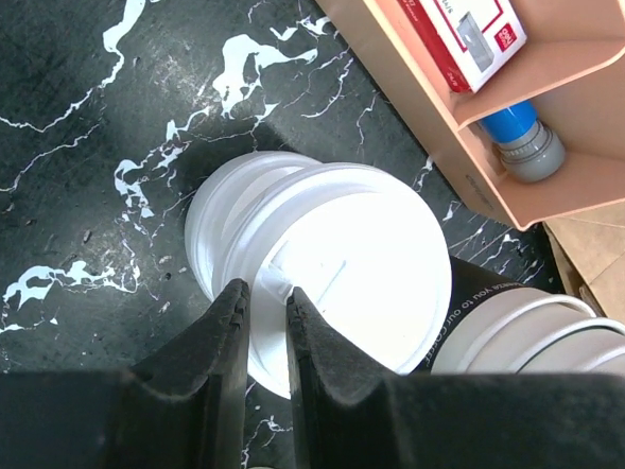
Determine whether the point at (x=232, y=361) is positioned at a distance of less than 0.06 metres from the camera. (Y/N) N.
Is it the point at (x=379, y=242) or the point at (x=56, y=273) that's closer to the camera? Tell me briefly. That's the point at (x=379, y=242).
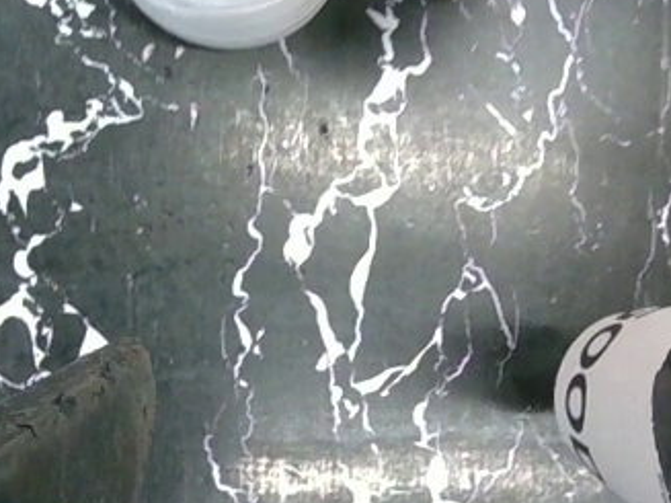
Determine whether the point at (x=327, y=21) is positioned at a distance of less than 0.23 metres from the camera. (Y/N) N.
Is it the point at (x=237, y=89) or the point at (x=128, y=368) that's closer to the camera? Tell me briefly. That's the point at (x=128, y=368).
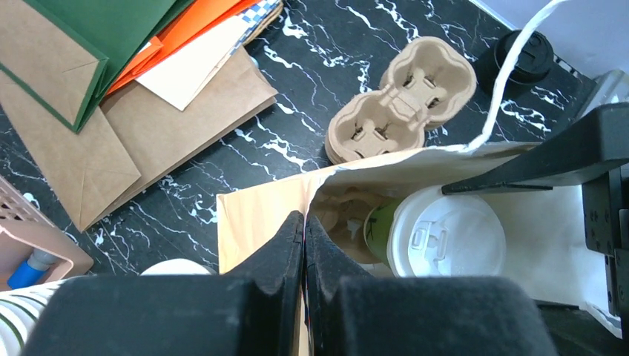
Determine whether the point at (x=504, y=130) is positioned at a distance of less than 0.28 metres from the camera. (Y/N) N.
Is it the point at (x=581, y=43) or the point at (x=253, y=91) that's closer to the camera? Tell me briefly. That's the point at (x=253, y=91).
